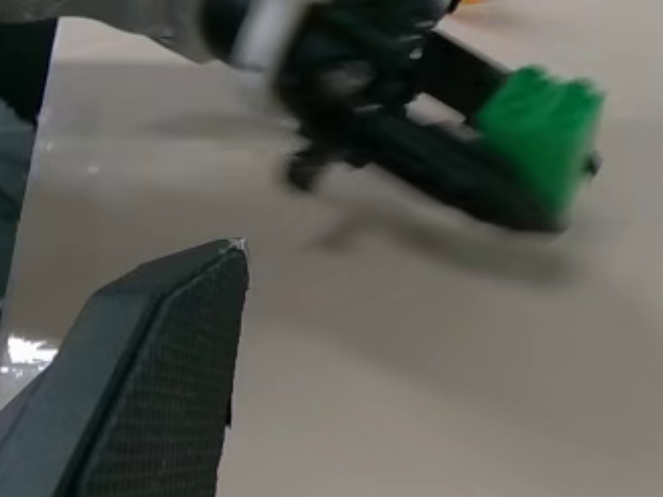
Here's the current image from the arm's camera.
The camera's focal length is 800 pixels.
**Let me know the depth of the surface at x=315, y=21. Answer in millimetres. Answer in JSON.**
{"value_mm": 238}

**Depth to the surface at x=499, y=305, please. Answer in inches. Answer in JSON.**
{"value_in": 10.7}

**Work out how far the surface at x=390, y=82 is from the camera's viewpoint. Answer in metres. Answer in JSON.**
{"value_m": 0.249}

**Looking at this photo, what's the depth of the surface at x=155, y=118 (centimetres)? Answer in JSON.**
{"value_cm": 34.9}

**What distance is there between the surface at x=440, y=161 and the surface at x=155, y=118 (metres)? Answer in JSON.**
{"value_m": 0.154}

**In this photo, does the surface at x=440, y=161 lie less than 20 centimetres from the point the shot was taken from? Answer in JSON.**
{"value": false}

